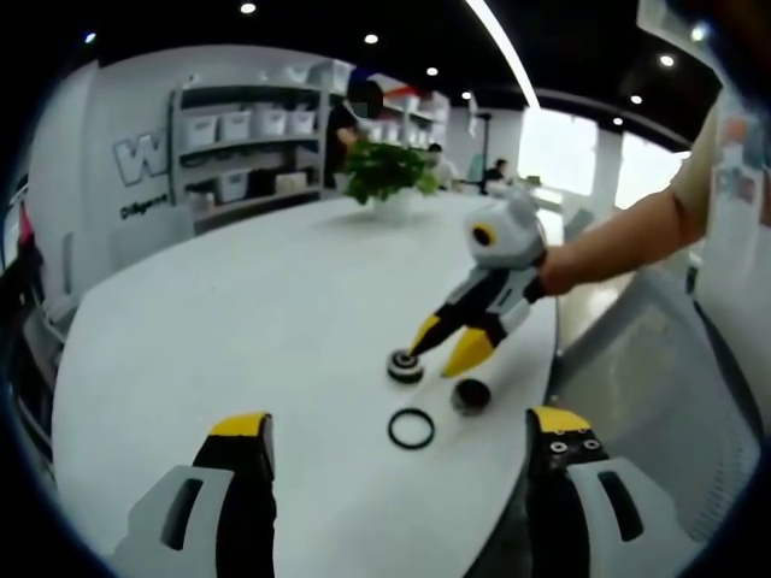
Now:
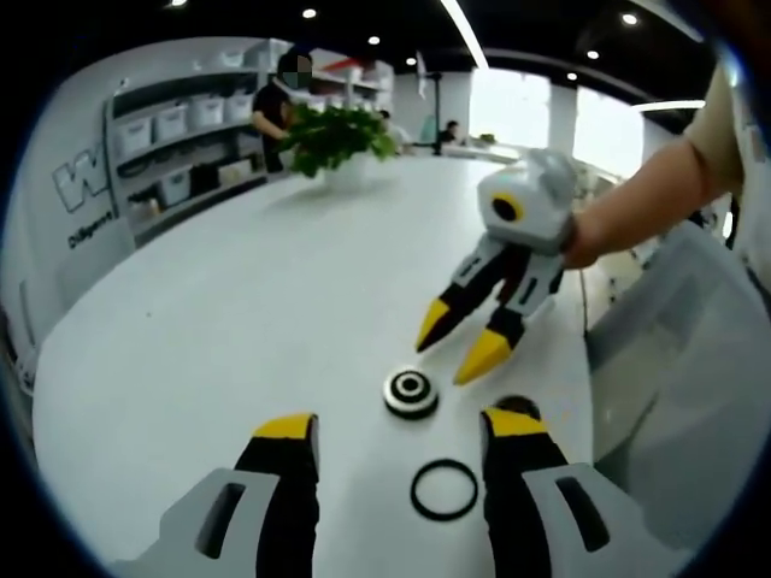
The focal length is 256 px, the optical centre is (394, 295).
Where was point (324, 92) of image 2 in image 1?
[382, 117]
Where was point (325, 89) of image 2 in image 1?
[383, 115]
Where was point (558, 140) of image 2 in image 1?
[601, 186]
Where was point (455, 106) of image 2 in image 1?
[506, 145]
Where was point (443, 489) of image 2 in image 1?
[411, 427]
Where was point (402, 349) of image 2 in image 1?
[407, 341]
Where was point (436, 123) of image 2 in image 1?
[483, 162]
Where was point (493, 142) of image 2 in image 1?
[538, 184]
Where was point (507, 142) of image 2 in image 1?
[552, 185]
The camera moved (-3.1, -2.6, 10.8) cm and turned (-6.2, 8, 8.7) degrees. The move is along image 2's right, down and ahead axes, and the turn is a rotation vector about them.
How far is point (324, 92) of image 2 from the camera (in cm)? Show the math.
Same point in image 1: (382, 117)
Lens distortion: too large to triangulate
Depth ≈ 247.5 cm
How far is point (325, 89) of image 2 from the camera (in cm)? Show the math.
Same point in image 1: (383, 115)
Lens distortion: too large to triangulate
Depth ≈ 246.7 cm
